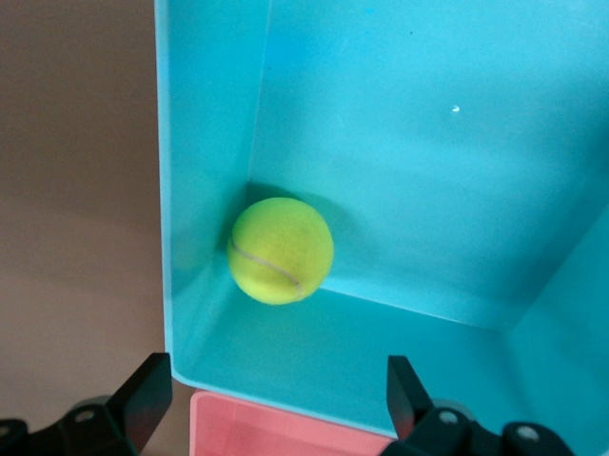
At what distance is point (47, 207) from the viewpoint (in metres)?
0.289

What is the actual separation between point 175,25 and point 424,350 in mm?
246

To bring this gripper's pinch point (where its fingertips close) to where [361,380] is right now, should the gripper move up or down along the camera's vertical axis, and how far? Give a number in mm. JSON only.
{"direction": "down", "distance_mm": 37}

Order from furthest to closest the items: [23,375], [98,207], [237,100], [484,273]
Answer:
[23,375]
[98,207]
[484,273]
[237,100]

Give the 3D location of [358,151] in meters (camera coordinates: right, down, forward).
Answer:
(0.032, -0.048, 0.228)

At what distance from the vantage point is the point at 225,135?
183 mm

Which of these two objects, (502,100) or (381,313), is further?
(381,313)

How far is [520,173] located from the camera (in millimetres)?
219

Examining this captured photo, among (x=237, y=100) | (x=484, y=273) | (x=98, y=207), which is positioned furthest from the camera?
(x=98, y=207)

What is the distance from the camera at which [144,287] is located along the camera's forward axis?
0.322 metres

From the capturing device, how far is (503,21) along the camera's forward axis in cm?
18.1

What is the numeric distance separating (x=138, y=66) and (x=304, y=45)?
0.330ft

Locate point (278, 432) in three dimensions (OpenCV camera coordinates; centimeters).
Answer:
(-3.3, 23.3, 41.9)

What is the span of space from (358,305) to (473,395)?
0.097 m

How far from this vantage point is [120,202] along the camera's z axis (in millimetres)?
275

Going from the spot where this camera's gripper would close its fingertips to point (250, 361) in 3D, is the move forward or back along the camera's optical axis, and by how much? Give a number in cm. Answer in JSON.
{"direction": "forward", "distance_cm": 6.7}

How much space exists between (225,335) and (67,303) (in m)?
0.209

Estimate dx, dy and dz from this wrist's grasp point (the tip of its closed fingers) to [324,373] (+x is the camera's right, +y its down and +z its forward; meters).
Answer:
(0.022, 0.032, 0.070)

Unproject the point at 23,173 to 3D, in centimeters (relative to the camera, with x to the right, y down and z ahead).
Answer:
(-21.3, -4.2, 27.4)

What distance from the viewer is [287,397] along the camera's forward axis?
0.217 metres

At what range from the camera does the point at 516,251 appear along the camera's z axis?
247mm

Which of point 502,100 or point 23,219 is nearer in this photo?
point 502,100

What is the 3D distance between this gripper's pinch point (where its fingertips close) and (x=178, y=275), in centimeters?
6.4

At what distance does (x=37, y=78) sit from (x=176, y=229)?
0.548 ft

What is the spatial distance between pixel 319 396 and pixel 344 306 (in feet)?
0.252

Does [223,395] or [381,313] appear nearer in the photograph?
[223,395]

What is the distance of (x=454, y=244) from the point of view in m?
0.252
